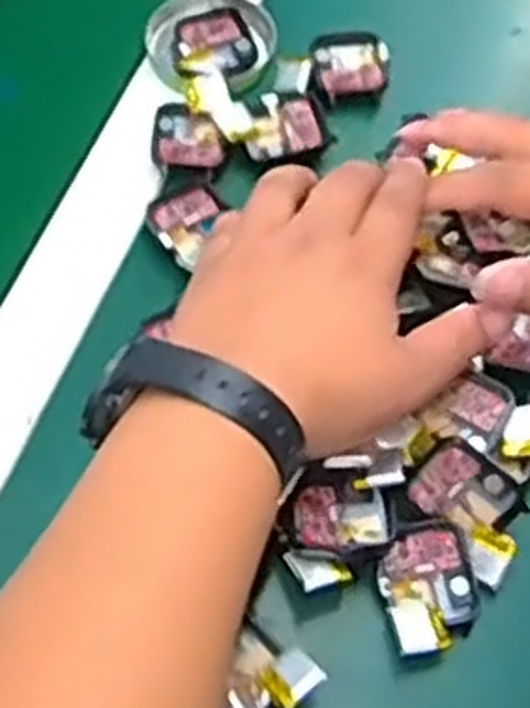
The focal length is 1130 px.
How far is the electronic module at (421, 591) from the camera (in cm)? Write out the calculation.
Endpoints: (406, 528), (444, 651)
Actual span ≈ 5.1 cm
Span in the image = √((444 − 406)² + (651 − 528)²) = 129 px
Depth = focal length × actual span / span in the image = 1130 × 5.1 / 129 = 44.7 cm
